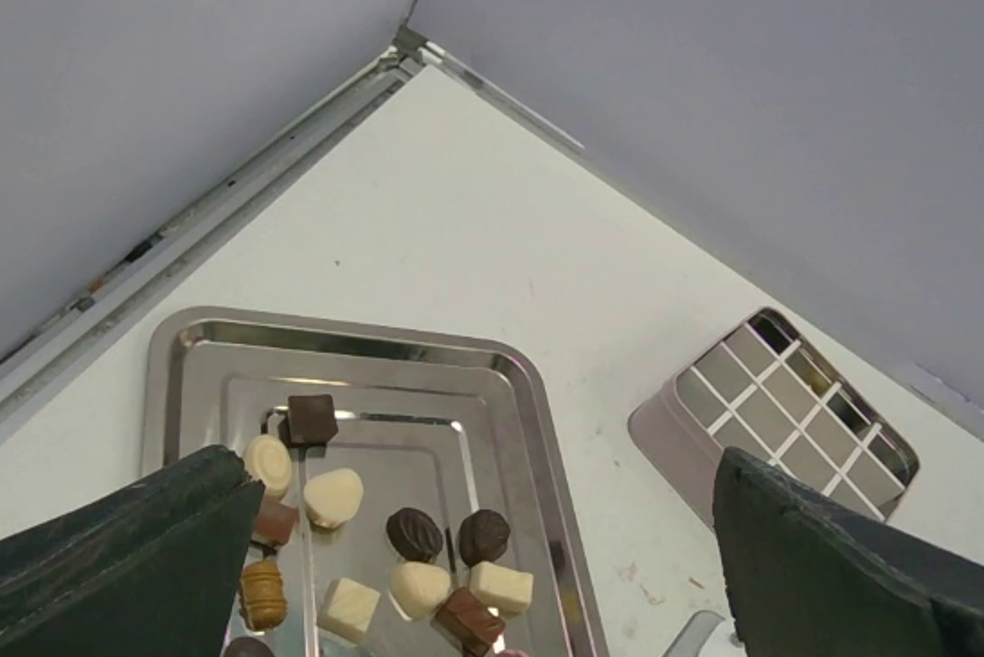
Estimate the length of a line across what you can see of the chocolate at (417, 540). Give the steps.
Actual size ≈ 3.5 cm
Edges: (398, 510), (431, 561)
Size in pixels = √((431 - 398)² + (561 - 510)²) = 61 px
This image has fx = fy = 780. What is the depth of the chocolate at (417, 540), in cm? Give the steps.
Distance = focal length × actual size / size in pixels = 780 × 3.5 / 61 = 44.8 cm
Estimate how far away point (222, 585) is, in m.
0.133
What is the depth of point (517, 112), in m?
0.770
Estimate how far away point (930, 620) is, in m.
0.072
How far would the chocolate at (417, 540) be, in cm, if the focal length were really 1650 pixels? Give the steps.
Distance = focal length × actual size / size in pixels = 1650 × 3.5 / 61 = 94.7 cm
